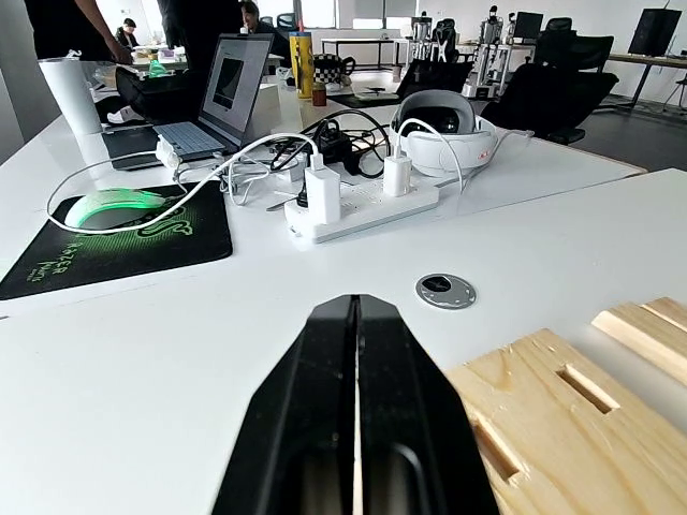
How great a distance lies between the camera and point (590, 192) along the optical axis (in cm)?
52.3

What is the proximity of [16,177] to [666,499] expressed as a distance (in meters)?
0.96

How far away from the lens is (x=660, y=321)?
264 mm

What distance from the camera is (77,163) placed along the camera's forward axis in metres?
0.67

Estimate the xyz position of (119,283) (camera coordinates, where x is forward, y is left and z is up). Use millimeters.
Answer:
(347, 246, -2)

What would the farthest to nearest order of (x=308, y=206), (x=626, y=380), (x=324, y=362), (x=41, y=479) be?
(x=308, y=206), (x=626, y=380), (x=41, y=479), (x=324, y=362)

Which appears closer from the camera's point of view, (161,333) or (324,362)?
(324,362)

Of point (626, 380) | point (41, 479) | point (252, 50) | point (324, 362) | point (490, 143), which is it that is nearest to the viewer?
point (324, 362)

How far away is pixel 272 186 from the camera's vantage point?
568mm

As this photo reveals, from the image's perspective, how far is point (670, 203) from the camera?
0.49 m

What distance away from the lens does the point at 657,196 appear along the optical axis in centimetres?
50.9

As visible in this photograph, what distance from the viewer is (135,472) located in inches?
7.63

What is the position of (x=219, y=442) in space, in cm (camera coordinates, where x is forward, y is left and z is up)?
(20.8, 8.4, -10.3)

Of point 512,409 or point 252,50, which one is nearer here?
point 512,409

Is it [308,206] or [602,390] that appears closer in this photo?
[602,390]

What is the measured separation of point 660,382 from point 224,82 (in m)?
0.97

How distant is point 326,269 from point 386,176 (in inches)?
7.23

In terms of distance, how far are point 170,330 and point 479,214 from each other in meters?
0.41

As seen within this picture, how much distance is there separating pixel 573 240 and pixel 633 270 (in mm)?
72

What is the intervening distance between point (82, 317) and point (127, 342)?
0.07 m

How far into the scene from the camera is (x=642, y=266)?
0.36 meters

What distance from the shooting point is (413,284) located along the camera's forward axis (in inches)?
13.31

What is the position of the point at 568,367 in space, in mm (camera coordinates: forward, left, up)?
(225, -150, -59)
